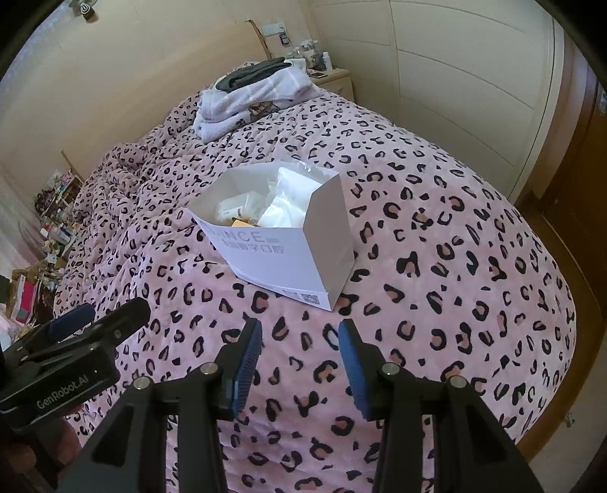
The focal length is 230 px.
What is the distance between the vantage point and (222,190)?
1.156 feet

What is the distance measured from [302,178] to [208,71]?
5.082 ft

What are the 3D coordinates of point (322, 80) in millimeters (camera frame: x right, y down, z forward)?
(152, -1168, 1165)

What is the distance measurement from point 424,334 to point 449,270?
0.388ft

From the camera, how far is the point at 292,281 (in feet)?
1.027

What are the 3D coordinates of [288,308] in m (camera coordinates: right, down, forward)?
(-0.017, 0.075, 0.373)

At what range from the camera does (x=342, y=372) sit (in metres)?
0.318

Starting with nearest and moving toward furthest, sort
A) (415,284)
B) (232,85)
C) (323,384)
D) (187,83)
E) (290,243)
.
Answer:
(290,243) < (323,384) < (415,284) < (232,85) < (187,83)

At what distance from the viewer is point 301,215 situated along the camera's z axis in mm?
287

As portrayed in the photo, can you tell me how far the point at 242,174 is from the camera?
1.147 feet

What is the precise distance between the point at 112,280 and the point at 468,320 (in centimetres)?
92.1

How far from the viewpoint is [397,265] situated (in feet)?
1.182

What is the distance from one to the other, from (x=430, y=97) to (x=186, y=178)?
1164mm

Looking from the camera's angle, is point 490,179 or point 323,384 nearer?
point 323,384

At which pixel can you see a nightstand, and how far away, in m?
[330, 81], 1.186 m

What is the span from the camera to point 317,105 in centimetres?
72.0

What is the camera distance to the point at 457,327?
300mm

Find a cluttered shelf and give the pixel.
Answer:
(52,212)

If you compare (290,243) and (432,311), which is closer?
(290,243)
